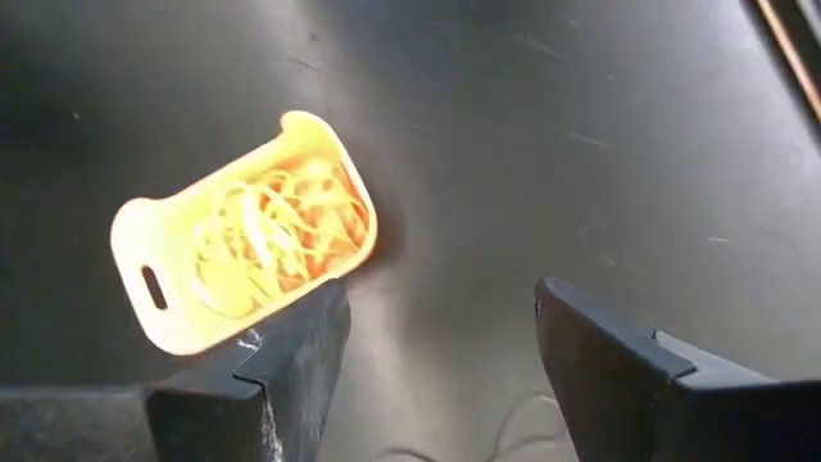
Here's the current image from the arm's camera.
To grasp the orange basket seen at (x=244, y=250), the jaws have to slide left.
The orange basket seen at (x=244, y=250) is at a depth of 28.9 centimetres.
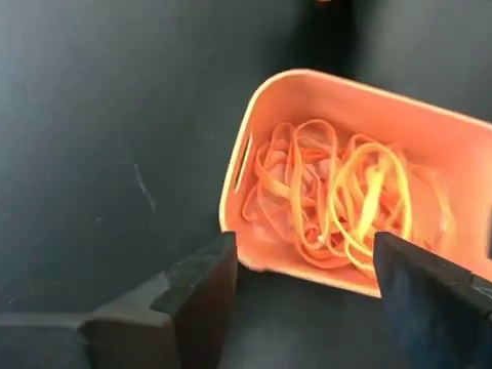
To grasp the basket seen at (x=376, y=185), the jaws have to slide right.
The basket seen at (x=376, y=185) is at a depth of 19.0 centimetres.
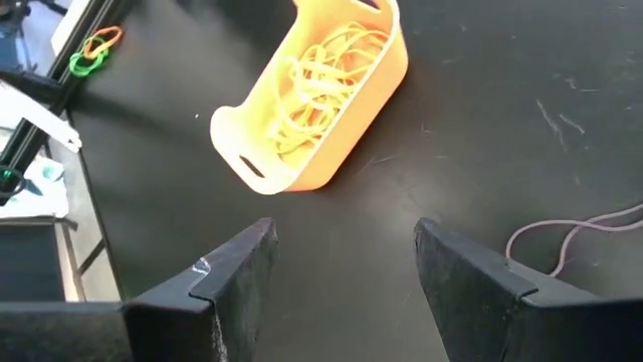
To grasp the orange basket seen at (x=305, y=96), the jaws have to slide left.
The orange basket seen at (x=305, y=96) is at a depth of 26.6 centimetres.
